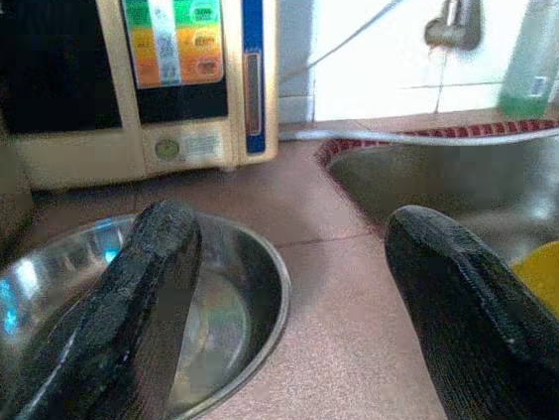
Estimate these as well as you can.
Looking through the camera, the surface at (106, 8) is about 27.0 centimeters away.
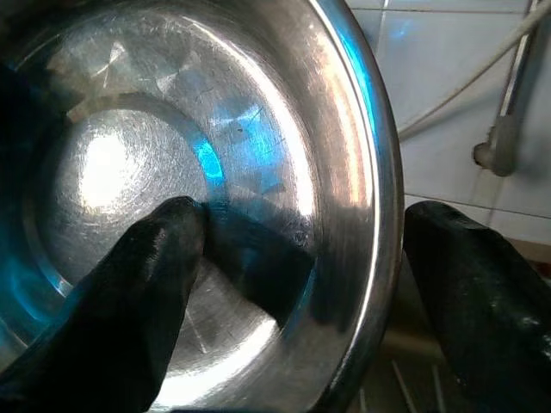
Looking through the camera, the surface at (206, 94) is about 10.9 centimeters away.
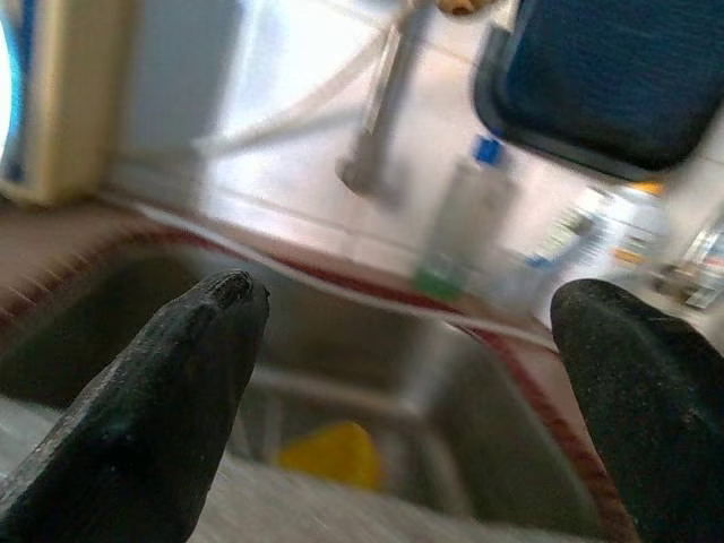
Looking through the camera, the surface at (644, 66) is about 48.2 centimeters away.
